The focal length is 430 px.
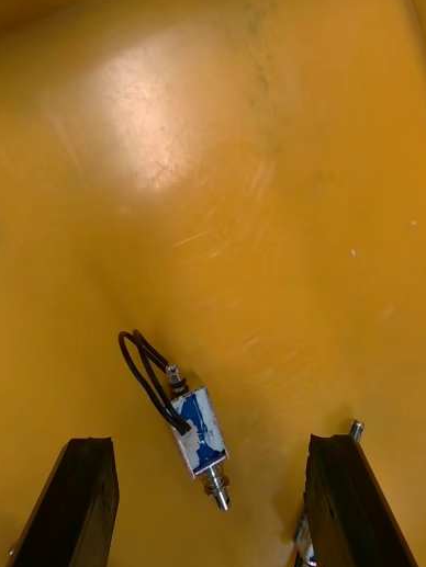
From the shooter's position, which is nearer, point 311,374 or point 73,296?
point 73,296

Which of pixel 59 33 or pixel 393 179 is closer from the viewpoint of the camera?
pixel 59 33

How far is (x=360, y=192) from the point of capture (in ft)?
0.52

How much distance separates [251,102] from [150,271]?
6.9cm

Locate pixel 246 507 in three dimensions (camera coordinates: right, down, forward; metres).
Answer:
(0.013, 0.087, 0.175)

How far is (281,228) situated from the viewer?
0.514 ft

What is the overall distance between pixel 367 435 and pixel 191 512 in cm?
7.6

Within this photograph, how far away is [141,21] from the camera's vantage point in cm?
13.4

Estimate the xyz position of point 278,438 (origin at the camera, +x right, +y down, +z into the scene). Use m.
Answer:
(0.025, 0.060, 0.172)

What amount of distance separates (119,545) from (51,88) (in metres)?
0.17

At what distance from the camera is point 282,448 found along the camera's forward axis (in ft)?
0.57

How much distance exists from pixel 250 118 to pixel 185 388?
0.10m

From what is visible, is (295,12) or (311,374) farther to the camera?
(311,374)

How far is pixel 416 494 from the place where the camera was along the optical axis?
0.19 meters

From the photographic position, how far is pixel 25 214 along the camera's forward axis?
0.457 ft

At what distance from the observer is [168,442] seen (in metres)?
0.16

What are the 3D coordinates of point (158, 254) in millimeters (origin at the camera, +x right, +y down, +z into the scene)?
(-19, -10, 150)

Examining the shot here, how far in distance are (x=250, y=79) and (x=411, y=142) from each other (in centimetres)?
6.7

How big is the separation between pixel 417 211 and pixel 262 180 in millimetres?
64

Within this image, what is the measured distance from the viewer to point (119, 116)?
13.9 centimetres

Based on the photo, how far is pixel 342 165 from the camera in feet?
0.51
